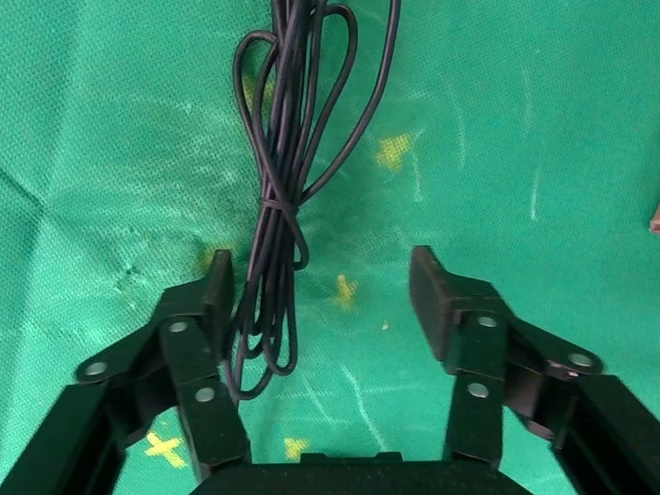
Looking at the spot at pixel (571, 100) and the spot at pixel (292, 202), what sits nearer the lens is the spot at pixel (292, 202).
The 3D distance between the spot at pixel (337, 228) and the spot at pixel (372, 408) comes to 0.081 m.
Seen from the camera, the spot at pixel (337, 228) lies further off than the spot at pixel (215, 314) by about 0.039 m.
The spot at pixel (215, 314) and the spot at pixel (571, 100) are 0.144 m apart.
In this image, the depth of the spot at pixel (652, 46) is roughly 0.169 m.
